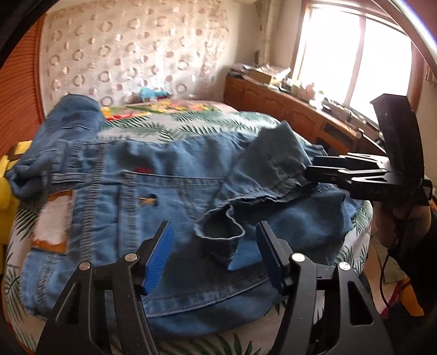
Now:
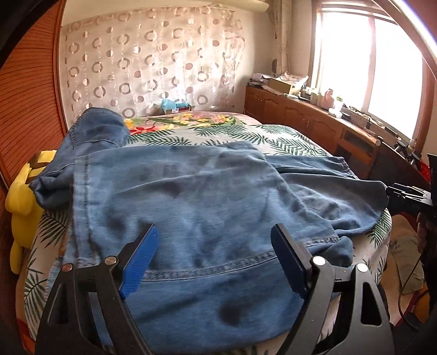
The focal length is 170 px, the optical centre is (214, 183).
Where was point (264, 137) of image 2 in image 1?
[241, 124]
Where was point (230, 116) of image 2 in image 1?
[208, 105]
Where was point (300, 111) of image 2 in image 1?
[280, 102]
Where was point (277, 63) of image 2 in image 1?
[259, 54]
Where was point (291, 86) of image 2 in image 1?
[272, 77]
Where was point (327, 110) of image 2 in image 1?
[307, 102]
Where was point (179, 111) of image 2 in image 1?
[158, 99]
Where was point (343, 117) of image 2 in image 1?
[323, 109]
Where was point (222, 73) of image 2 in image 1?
[202, 62]
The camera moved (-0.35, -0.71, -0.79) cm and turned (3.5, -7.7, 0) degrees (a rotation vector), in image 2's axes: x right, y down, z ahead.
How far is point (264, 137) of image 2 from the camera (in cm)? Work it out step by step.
In image 1: (241, 124)
Lens distortion: small
With the camera's turn undone = (241, 124) rotated by (-3.5, 7.7, 0) degrees = (264, 134)
Shift in y = 134 - 137 = -3 px, too small to triangulate
Depth by eye ~ 42.4 cm
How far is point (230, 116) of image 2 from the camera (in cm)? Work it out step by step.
In image 1: (208, 105)
Lens distortion: too large to triangulate
Depth by eye ~ 137.7 cm
